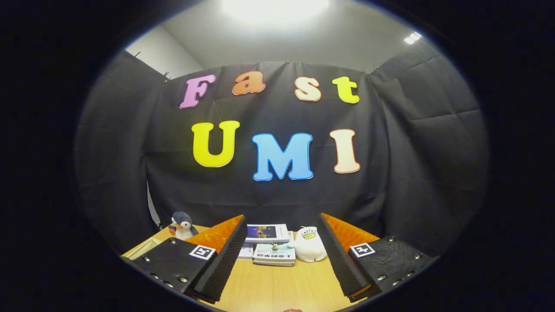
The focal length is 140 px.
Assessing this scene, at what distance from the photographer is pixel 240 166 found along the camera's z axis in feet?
2.759

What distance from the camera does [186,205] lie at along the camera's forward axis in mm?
810

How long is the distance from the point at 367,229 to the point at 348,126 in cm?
87.3

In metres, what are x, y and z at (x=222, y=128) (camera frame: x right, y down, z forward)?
(-0.380, -0.243, 0.834)

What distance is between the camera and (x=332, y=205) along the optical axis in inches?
33.30

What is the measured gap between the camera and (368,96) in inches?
34.26

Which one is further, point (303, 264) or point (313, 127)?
point (313, 127)

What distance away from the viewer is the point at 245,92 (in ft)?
2.776

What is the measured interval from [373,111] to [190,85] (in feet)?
4.813

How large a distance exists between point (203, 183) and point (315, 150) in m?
0.769

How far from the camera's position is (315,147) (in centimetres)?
85.7

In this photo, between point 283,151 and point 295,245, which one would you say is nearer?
point 295,245

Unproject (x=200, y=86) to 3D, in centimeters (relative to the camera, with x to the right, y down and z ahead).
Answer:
(-63.1, -66.3, 82.0)

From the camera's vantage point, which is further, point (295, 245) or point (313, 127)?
point (313, 127)

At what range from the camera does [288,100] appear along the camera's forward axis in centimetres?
86.0

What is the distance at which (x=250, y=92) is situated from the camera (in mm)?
848

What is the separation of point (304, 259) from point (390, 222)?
71.0cm

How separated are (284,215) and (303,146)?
1.688 ft

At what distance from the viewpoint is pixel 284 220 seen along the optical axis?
84.5 cm

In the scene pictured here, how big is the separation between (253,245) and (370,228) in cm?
83.4

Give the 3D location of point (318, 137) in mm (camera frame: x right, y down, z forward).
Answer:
(231, -176, 859)
